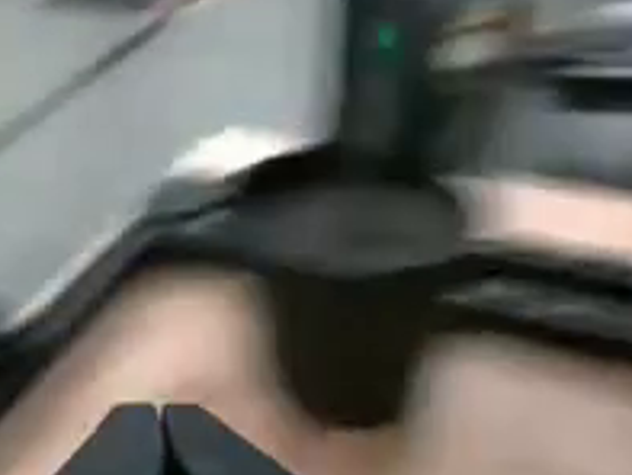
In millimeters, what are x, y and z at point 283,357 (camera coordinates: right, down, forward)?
(-17, 57, 501)

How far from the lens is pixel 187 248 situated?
2.057 ft

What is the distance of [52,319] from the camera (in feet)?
1.797

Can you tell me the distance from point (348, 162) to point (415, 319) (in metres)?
0.096

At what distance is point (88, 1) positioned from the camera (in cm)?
396.8

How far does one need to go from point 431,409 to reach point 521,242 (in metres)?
0.147

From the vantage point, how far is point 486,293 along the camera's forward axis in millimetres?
592

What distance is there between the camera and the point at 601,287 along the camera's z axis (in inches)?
23.54

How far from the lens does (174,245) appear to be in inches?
24.70

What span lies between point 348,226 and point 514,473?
0.435 feet

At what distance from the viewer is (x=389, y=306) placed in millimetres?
469

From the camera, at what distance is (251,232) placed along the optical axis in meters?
0.481

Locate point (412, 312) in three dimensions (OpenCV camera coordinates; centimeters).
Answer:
(3.9, 3.4, 47.7)

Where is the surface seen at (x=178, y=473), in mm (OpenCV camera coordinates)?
(-12, 20, 86)

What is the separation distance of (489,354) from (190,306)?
0.530ft

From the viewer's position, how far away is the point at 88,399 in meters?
0.516

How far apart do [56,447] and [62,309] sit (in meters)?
0.098
